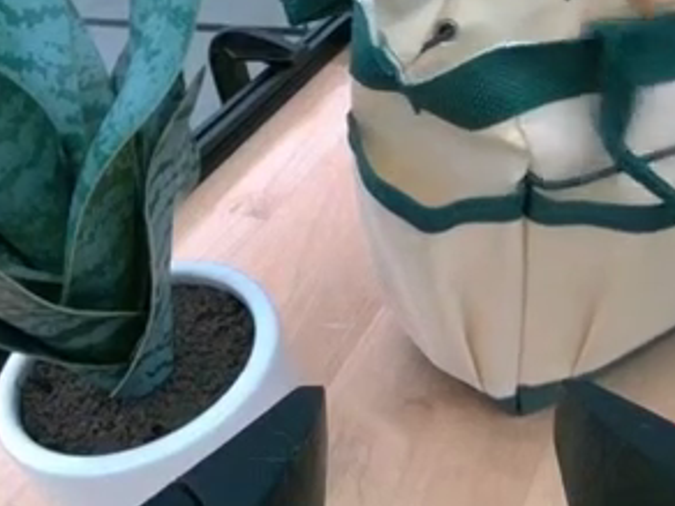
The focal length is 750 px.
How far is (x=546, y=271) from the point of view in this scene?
23.1cm

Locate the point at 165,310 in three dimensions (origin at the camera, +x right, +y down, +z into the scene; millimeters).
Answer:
(-50, 17, 219)

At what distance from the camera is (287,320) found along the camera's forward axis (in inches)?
13.96

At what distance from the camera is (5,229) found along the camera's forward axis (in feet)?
0.645

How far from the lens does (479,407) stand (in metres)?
0.292

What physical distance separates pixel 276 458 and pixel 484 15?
263 mm

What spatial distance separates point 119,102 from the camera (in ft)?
0.565

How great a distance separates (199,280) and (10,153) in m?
0.098

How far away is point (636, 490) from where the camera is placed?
0.078 meters

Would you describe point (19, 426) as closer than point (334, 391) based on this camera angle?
Yes

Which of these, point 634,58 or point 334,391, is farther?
point 334,391

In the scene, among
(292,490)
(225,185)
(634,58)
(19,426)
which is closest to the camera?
(292,490)

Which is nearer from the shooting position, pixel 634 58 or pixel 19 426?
pixel 634 58

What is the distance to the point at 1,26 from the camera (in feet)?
0.653

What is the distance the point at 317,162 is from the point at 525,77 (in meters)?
0.270

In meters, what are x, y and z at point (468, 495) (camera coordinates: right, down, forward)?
(0.047, 0.086, 0.262)

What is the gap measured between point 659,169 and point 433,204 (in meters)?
0.064

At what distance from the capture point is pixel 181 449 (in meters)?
0.214

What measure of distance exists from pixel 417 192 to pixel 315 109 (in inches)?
11.69

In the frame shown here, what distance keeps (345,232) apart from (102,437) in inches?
7.83

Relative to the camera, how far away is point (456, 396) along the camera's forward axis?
29.8 cm

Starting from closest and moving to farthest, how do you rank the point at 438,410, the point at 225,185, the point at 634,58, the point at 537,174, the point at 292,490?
the point at 292,490
the point at 634,58
the point at 537,174
the point at 438,410
the point at 225,185

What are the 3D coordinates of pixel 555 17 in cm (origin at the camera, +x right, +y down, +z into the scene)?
(8.8, -9.4, 30.0)
